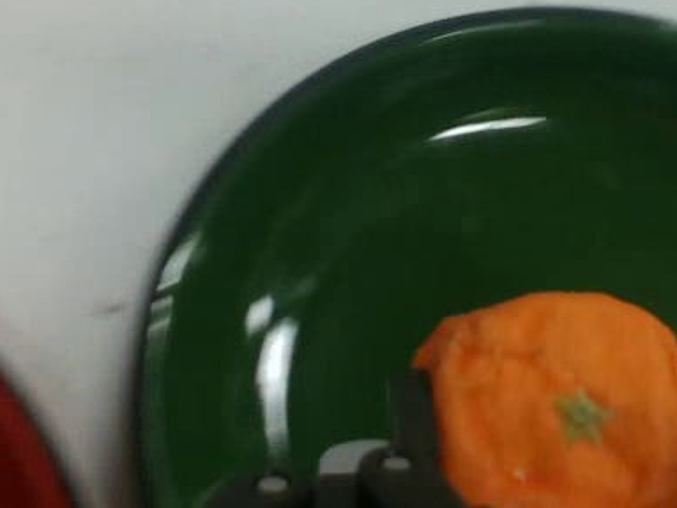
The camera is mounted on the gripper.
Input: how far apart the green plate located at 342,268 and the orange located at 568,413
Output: 143 millimeters
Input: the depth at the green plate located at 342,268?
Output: 302 millimeters
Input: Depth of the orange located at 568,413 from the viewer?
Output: 164 millimeters
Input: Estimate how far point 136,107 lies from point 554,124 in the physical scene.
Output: 129 millimeters
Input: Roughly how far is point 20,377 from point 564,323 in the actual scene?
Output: 182 millimeters
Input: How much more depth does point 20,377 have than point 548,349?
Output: 133 millimeters
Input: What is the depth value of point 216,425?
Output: 273 millimeters
